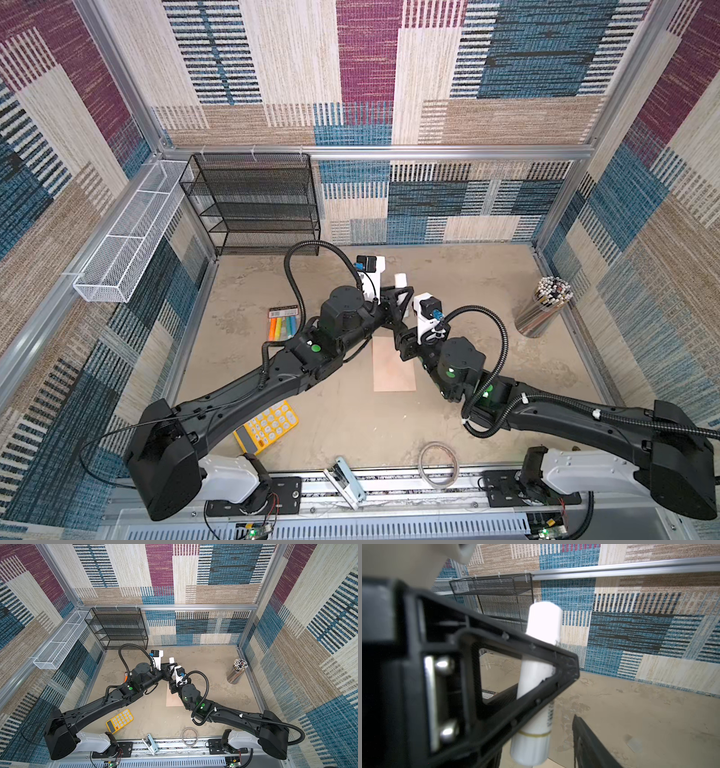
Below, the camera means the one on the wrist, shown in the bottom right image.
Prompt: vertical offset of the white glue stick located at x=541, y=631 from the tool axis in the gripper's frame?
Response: Go 65 mm up.

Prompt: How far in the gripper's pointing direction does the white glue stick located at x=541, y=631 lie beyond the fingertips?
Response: Approximately 12 mm.

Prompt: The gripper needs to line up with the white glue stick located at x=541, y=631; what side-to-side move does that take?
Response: Maybe 3 mm to the right.

